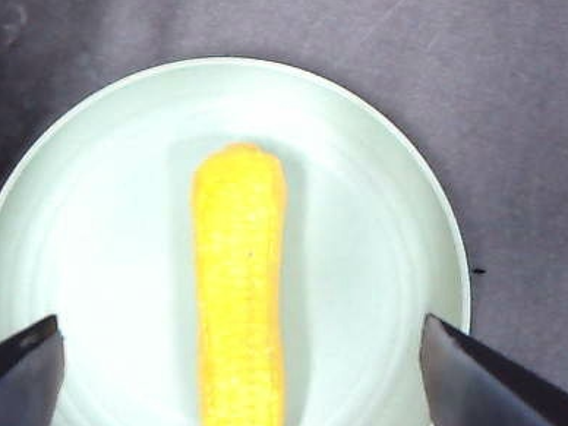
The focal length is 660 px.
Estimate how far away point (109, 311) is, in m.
0.292
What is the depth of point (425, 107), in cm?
31.4
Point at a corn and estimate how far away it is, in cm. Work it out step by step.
Position in the image: (239, 188)
Edge pixels: (199, 319), (277, 319)
Size in the image = 277 − 199 = 78 px
Physical size ≈ 3.0 cm
Depth = focal length × physical size ÷ size in the image = 660 × 3.0 ÷ 78 = 25.4 cm
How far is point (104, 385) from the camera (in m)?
0.285
